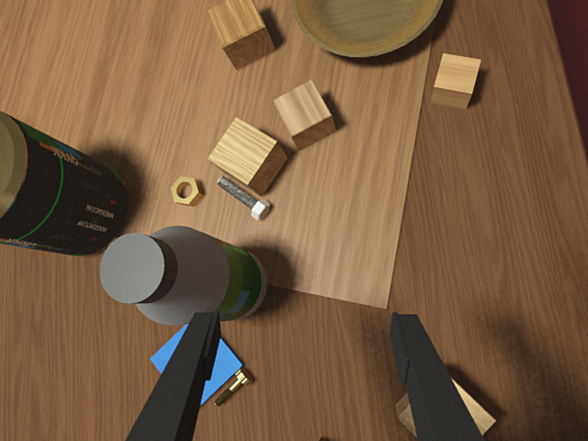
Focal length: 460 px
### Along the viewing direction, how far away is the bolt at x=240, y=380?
30.0cm

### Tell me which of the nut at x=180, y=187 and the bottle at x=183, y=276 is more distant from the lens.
the nut

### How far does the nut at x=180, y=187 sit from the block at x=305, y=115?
10.8cm

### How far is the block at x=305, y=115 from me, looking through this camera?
30.4cm

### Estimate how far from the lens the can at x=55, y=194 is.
27.1cm

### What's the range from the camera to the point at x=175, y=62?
36.6cm

